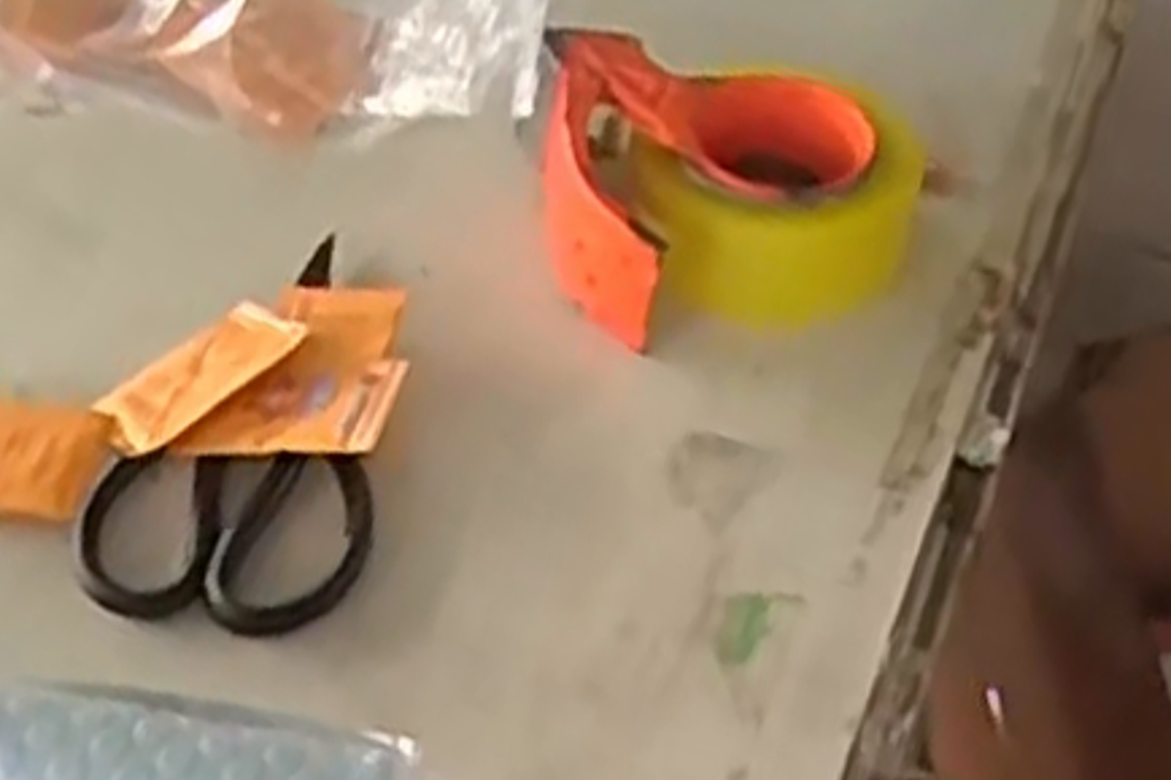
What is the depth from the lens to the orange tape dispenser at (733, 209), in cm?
78.4
